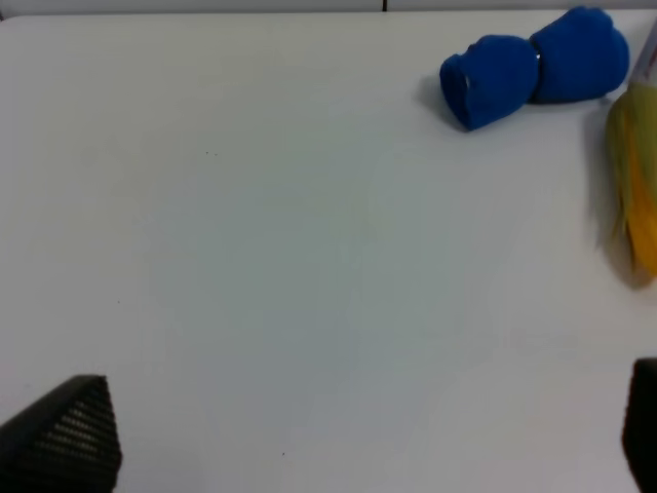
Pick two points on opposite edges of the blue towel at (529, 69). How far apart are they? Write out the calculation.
Real span ≈ 16.8 cm
Edges: (444, 97), (625, 40)
Span in the image = √((625 − 444)² + (97 − 40)²) = 190 px
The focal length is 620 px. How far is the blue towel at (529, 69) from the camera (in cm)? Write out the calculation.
Depth = focal length × real span / span in the image = 620 × 16.8 / 190 = 54.8 cm
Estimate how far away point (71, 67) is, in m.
0.613
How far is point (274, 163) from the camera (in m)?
0.535
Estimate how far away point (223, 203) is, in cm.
50.4
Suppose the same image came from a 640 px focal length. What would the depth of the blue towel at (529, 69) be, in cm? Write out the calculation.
Depth = focal length × real span / span in the image = 640 × 16.8 / 190 = 56.6 cm
